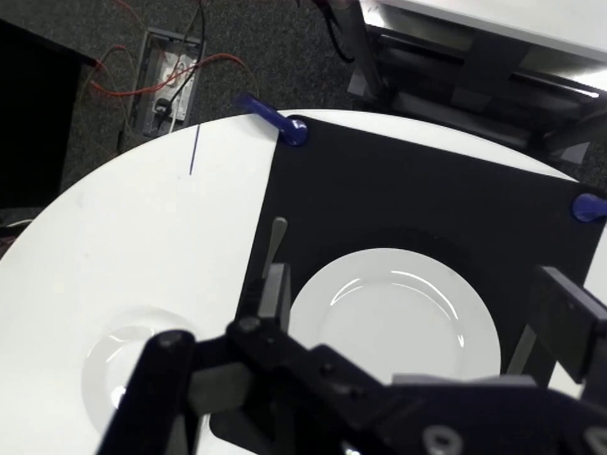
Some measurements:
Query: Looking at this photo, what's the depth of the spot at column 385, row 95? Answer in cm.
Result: 115.5 centimetres
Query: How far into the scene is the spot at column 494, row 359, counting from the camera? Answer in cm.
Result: 46.4 centimetres
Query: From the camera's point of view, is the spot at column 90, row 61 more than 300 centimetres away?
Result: No
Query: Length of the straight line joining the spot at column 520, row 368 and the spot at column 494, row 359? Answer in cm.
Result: 3.8 centimetres
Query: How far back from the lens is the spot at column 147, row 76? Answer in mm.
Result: 1401 millimetres
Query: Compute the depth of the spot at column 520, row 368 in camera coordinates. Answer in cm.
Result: 47.5 centimetres
